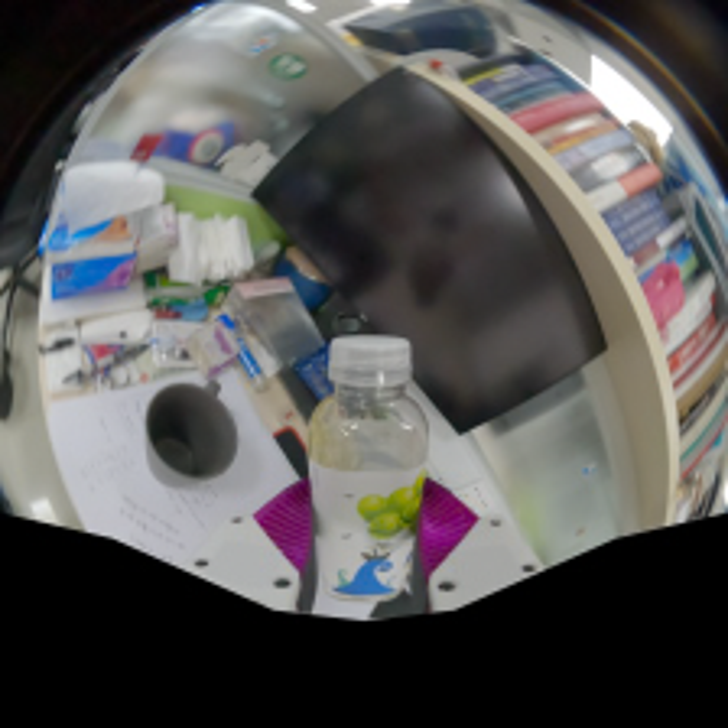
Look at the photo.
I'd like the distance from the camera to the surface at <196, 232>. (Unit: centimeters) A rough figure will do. about 32 cm
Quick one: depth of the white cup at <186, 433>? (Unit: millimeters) about 252 mm
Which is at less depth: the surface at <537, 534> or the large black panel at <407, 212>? the large black panel at <407, 212>
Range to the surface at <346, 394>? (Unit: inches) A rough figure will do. about 4 in
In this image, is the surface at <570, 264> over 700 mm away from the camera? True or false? false
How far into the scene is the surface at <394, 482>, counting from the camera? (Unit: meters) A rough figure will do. about 0.10 m
